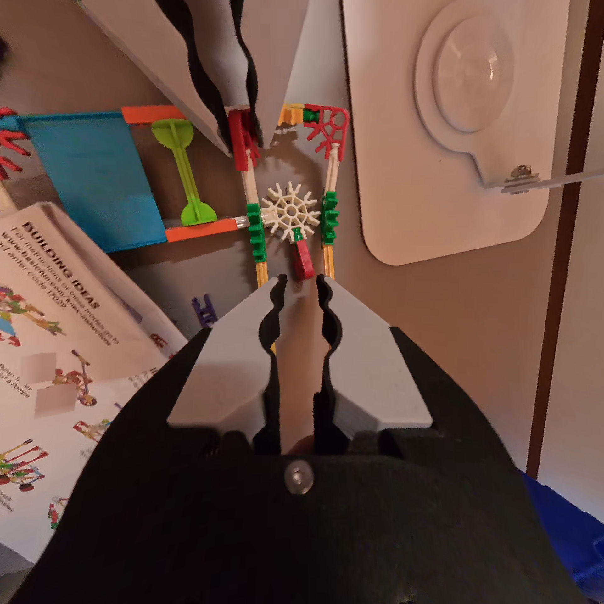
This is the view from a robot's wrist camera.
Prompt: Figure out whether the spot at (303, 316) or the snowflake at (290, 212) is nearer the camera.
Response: The snowflake at (290, 212)

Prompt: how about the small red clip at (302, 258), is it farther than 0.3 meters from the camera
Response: Nope

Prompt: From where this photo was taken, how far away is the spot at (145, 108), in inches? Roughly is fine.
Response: Roughly 5 inches

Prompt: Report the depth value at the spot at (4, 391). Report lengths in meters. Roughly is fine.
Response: Roughly 0.13 meters

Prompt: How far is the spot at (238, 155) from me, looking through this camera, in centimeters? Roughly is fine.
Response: Roughly 12 centimeters

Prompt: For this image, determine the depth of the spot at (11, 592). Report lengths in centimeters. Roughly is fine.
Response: Roughly 18 centimeters

